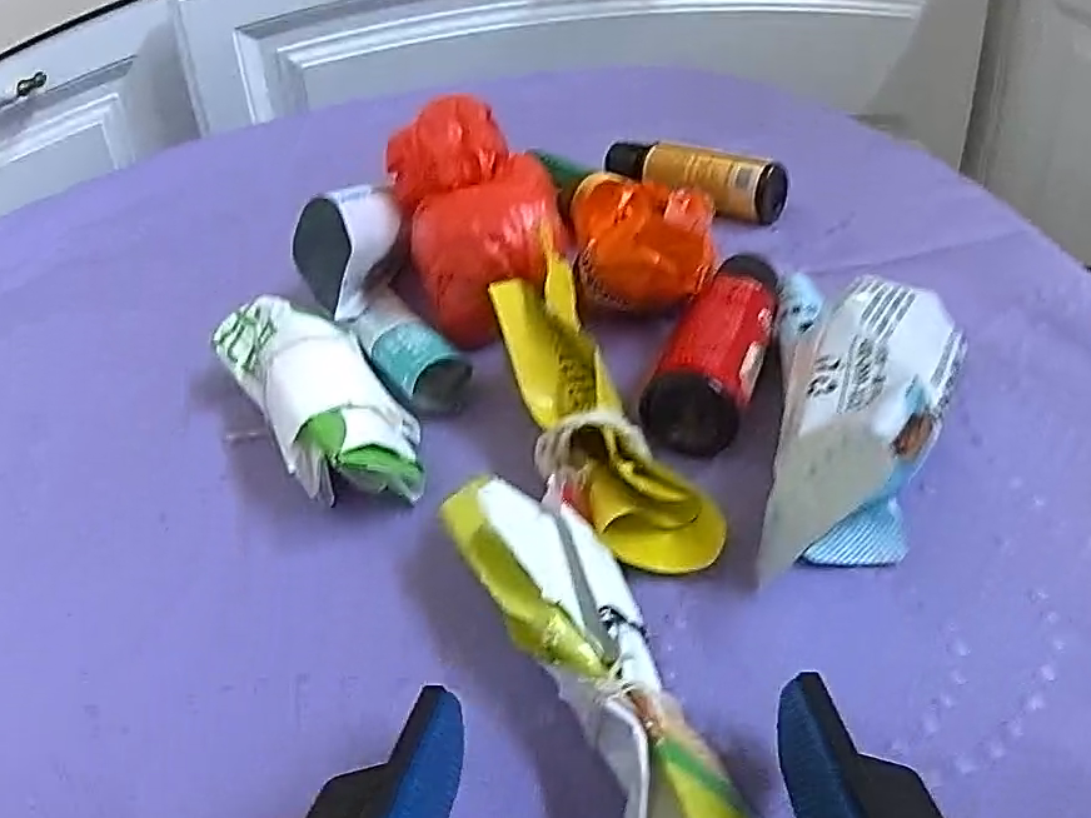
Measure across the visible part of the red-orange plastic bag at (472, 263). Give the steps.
Real size ≈ 4.1 cm
Edges: (424, 287), (561, 221)
Apparent size = sqrt((561 - 424)^2 + (287 - 221)^2) = 152 px
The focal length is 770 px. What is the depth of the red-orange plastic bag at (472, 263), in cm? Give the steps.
Depth = focal length * real size / apparent size = 770 * 4.1 / 152 = 20.8 cm
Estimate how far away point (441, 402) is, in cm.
18.7
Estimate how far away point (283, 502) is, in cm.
17.2
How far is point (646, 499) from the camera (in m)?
0.15
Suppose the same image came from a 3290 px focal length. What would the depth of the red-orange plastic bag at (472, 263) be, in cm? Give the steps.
Depth = focal length * real size / apparent size = 3290 * 4.1 / 152 = 88.7 cm
